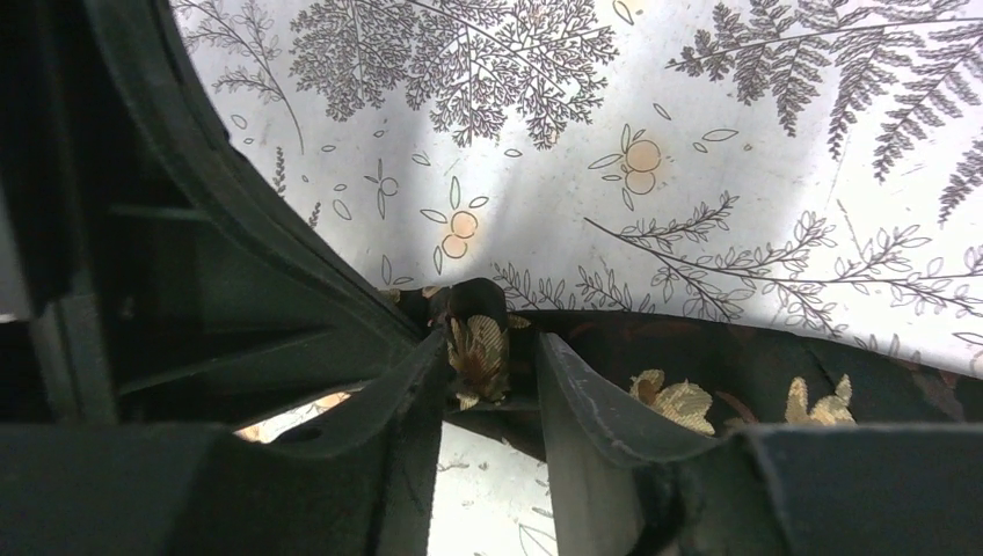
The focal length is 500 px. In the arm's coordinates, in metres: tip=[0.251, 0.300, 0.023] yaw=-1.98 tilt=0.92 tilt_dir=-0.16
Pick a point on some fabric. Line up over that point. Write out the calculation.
Fabric: pixel (687, 159)
Spot straight below the gripper: (493, 345)
Error right in the image ≈ 0.056 m
Error up in the image ≈ 0.055 m
Image right, in the arm's axes = (cos(yaw), sin(yaw)) = (cos(-1.98), sin(-1.98)) = (-0.398, -0.917)
Image up, in the arm's axes = (-sin(yaw), cos(yaw)) = (0.917, -0.398)
Move = error right × image right + error up × image up = 0.056 × (-0.398, -0.917) + 0.055 × (0.917, -0.398) = (0.028, -0.073) m
Target = tip + move = (0.251, 0.300) + (0.028, -0.073) = (0.279, 0.227) m
Distance to move = √(0.028² + (-0.073)²) = 0.078 m
Lined up before the move (within 0.02 m)? 0.078 ≥ 0.02, so no
